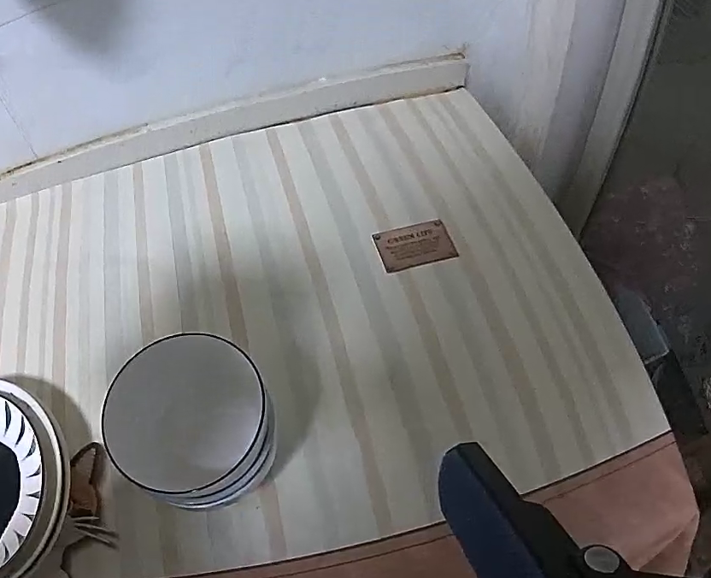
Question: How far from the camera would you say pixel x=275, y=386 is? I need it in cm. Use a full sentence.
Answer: Pixel x=275, y=386 is at a depth of 41.3 centimetres.

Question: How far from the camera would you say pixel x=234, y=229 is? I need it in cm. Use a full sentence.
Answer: Pixel x=234, y=229 is at a depth of 50.4 centimetres.

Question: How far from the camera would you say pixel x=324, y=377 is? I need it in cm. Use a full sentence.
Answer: Pixel x=324, y=377 is at a depth of 41.8 centimetres.

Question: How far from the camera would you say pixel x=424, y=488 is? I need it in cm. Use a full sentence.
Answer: Pixel x=424, y=488 is at a depth of 37.0 centimetres.

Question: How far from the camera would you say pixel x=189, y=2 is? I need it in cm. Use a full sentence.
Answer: Pixel x=189, y=2 is at a depth of 43.9 centimetres.

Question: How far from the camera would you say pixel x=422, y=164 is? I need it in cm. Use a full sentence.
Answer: Pixel x=422, y=164 is at a depth of 54.9 centimetres.

